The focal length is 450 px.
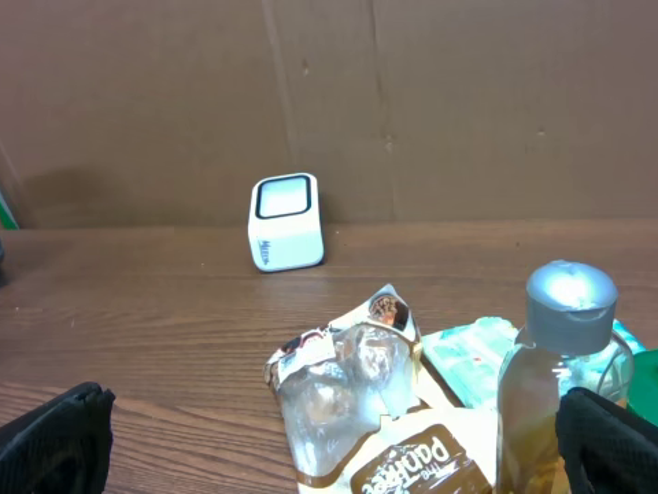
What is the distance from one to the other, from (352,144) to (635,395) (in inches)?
18.61

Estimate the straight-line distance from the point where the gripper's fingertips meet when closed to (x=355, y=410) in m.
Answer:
0.21

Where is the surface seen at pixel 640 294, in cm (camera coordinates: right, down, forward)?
(28.6, 4.3, 39.5)

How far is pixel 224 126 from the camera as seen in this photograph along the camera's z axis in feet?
2.21

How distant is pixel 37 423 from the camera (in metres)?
0.08

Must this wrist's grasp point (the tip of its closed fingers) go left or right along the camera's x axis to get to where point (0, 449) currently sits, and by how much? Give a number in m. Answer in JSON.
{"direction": "left", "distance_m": 0.052}

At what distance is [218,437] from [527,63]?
494mm

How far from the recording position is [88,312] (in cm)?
54.9

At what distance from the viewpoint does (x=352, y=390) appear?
31.4 cm

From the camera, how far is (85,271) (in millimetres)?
668

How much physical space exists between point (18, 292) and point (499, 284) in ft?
2.09

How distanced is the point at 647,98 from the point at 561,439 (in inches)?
20.67

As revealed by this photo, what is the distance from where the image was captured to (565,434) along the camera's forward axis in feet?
0.30

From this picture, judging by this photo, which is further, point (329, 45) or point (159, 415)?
point (329, 45)

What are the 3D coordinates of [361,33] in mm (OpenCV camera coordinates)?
(40, -263, 544)

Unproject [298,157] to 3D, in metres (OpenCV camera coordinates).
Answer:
(-0.044, -0.131, 0.653)

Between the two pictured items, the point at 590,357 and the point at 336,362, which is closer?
the point at 590,357

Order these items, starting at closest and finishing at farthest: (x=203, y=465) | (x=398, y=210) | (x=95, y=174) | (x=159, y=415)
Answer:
(x=203, y=465) → (x=159, y=415) → (x=398, y=210) → (x=95, y=174)

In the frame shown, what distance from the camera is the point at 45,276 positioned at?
67.7 cm

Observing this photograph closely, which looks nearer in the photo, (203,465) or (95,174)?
(203,465)

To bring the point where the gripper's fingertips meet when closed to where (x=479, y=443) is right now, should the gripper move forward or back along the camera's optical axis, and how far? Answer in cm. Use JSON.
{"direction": "forward", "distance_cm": 16.1}

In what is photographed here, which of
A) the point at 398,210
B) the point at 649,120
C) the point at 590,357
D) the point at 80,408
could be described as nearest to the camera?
the point at 80,408

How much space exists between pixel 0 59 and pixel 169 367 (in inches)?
27.00

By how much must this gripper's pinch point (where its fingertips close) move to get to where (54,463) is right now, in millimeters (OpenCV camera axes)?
(-52, 3, -15)

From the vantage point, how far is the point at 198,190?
746 millimetres

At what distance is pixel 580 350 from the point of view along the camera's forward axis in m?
0.16

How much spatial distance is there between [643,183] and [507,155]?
158 millimetres
